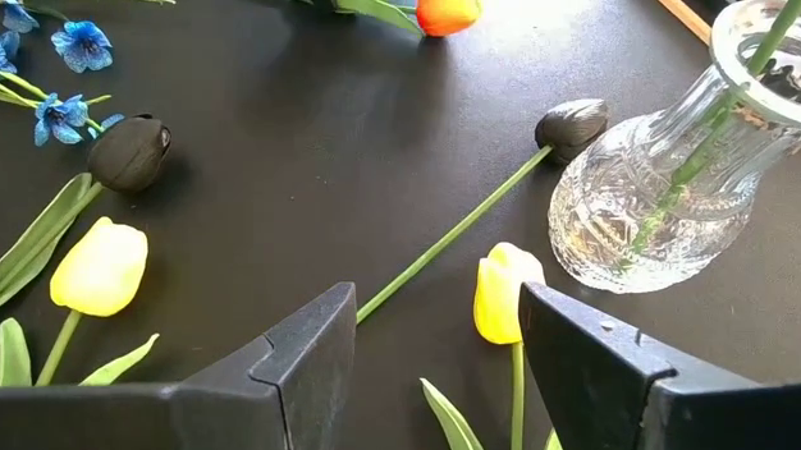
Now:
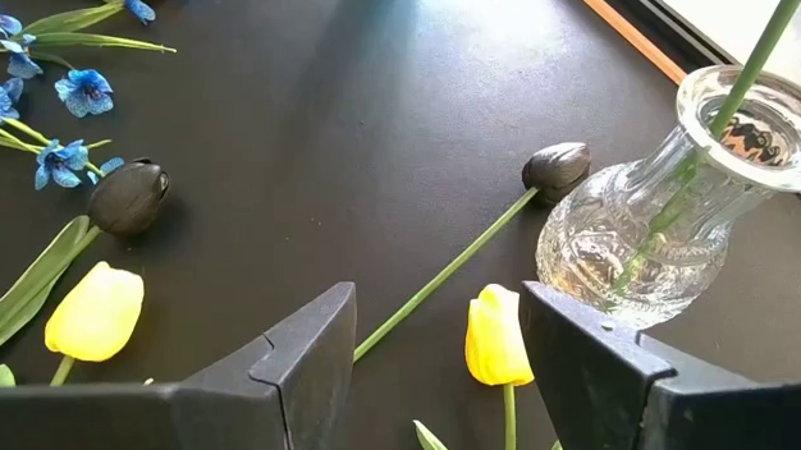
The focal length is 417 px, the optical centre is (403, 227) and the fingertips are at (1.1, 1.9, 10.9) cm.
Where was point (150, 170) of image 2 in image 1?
[151, 125]
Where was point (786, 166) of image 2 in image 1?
out of view
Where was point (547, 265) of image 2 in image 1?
[559, 223]
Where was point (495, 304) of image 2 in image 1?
[506, 263]
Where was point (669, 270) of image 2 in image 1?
[690, 225]
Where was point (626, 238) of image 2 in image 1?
[646, 192]
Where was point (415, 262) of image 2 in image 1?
[423, 220]
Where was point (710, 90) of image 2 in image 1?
[750, 24]
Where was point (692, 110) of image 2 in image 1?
[730, 45]
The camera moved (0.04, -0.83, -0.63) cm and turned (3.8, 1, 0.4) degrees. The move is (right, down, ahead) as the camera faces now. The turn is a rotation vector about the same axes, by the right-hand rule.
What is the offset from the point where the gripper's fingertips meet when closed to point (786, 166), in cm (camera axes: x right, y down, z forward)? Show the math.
Same point in image 1: out of view, so can't triangulate
Estimated depth ≈ 12.6 cm
Right of the camera = (x - centre x) * depth / focal length = (786 - 403) * 12.6 / 417 = 11.6 cm
Down from the camera = (y - centre y) * depth / focal length = (166 - 227) * 12.6 / 417 = -1.8 cm
Offset = (right, down, depth) - fingertips = (11.6, -1.8, 12.6) - (1.1, 1.9, 10.9) = (10.5, -3.7, 1.7) cm
Is that point where the fingertips would close? no
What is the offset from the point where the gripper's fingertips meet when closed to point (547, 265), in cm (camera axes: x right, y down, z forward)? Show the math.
Same point in image 1: (559, 223)
Lens distortion: small
Without the rotation = (559, 223) rotated by (-3.8, -1, -0.4) degrees = (551, 250)
Disparity in y = 250 - 265 = -15 px
Pixels from centre = 250 - 227 = 23 px
Depth = (focal length * move down - pixels from centre * move ahead) / disparity = (417 * (-0.83) - 23 * (-0.63)) / (-15) = (-346.11 - (-14.49)) / (-15) = -331.62 / (-15) = 22.1 cm
Right of the camera = (x - centre x) * depth / focal length = (547 - 403) * 22.1 / 417 = 7.6 cm
Down from the camera = (y - centre y) * depth / focal length = (265 - 227) * 22.1 / 417 = 2.0 cm
Offset = (right, down, depth) - fingertips = (7.6, 2.0, 22.1) - (1.1, 1.9, 10.9) = (6.5, 0.1, 11.2) cm
Is that point where the fingertips would close? no
